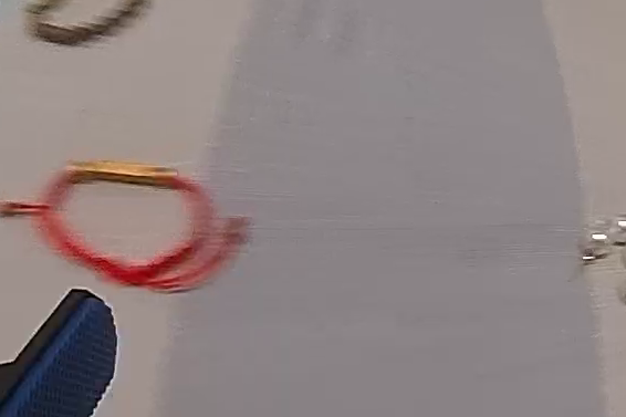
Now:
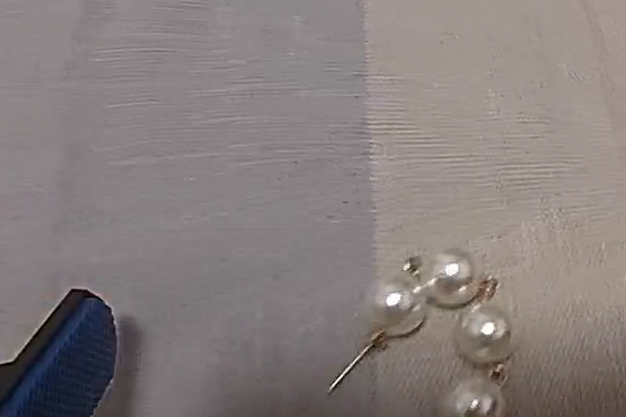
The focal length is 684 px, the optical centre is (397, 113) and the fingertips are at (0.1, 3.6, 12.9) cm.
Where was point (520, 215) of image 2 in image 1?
out of view
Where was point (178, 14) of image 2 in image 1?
[461, 90]
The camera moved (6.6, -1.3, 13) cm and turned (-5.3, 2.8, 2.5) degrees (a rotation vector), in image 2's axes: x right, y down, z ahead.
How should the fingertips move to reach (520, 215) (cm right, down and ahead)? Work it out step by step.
In image 1: out of view, so can't triangulate
Estimated depth ≈ 13.5 cm
Right of the camera = (x - centre x) * depth / focal length = (520 - 397) * 13.5 / 684 = 2.4 cm
Down from the camera = (y - centre y) * depth / focal length = (215 - 113) * 13.5 / 684 = 2.0 cm
From the fingertips = (right, down, depth) - fingertips = (2.4, 2.0, 13.5) - (0.1, 3.6, 12.9) = (2.3, -1.6, 0.6) cm
Would closing now pinch that exact spot? maybe
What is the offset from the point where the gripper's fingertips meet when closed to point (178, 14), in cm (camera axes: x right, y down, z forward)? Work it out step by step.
In image 1: (461, 90)
Lens distortion: small
With the camera's turn undone = (461, 90) rotated by (5.3, -2.8, -2.5) degrees = (425, 24)
Parallax in x = 425 - 178 = 247 px
Pixels from centre = 425 - 397 = 28 px
Depth = (focal length * move right - pixels from centre * move ahead) / parallax = (684 * 6.6 - 28 * 13) / 247 = (4514.4 - 364) / 247 = 4150.4 / 247 = 16.8 cm
Right of the camera ≈ -5.6 cm
Down from the camera ≈ -2.5 cm
From the fingertips = (right, down, depth) - fingertips = (-5.6, -2.5, 16.8) - (0.1, 3.6, 12.9) = (-5.7, -6.1, 3.9) cm
Would closing now pinch that exact spot? no
